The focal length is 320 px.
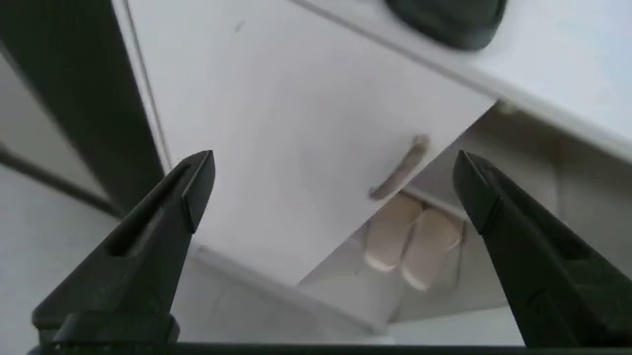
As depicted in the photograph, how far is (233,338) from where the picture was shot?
759 millimetres

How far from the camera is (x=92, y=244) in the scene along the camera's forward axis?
79.0cm

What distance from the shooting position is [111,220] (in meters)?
0.823
